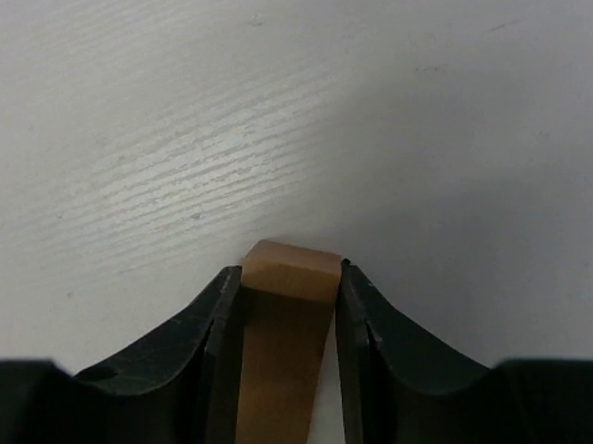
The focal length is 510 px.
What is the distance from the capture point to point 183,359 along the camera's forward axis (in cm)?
8.0

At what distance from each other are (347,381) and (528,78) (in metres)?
0.101

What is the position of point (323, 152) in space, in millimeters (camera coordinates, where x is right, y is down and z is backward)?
(8, -20, -148)

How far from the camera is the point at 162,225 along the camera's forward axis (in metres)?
0.154

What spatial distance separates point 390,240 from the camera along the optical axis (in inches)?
5.90

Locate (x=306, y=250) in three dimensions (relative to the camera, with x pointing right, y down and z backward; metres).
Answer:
(0.003, 0.008, -0.149)

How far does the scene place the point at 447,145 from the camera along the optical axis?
14.6 centimetres

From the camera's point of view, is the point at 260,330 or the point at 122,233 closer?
the point at 260,330

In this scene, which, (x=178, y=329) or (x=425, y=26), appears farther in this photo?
(x=425, y=26)

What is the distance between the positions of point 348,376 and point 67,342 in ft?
0.350

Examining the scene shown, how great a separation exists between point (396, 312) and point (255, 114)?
0.074 meters

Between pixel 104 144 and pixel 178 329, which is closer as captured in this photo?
pixel 178 329

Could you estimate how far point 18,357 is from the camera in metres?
0.167

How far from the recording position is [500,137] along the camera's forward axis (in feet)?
0.473

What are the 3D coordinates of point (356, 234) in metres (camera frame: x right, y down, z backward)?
(0.018, 0.004, -0.150)

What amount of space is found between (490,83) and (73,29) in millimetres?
122

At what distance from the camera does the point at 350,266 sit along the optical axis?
0.142 metres

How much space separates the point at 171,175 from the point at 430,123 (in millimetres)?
77

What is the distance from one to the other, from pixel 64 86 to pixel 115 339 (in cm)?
7.9

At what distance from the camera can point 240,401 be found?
5.37 inches

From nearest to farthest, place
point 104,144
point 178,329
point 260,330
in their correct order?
point 178,329 → point 260,330 → point 104,144

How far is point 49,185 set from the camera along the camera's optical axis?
154mm

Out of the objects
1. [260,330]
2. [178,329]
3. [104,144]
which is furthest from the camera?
[104,144]
